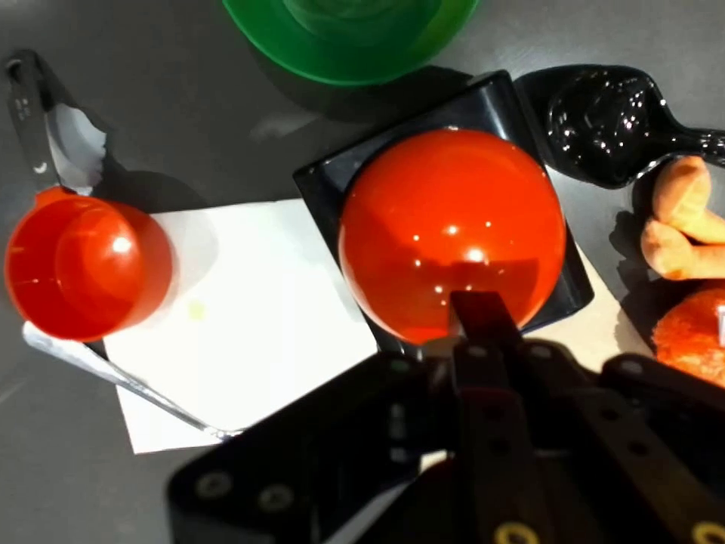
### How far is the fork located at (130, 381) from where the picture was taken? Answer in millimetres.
about 343mm

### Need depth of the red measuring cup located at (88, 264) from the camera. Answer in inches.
about 12.5in

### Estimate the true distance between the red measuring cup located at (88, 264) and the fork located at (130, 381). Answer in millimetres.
about 76mm

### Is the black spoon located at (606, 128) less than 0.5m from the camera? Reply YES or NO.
YES

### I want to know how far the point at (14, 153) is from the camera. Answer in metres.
about 0.309m

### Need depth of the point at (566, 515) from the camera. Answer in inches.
about 3.2in

